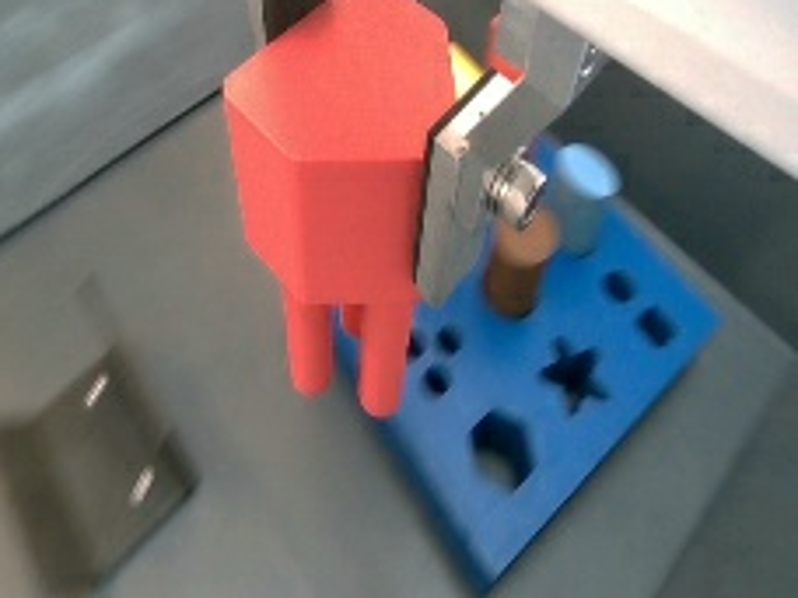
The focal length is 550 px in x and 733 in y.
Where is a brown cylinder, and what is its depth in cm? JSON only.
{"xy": [516, 264], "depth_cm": 36.0}
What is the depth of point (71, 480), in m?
0.40
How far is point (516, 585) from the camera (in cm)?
36.8
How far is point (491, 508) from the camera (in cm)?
34.1
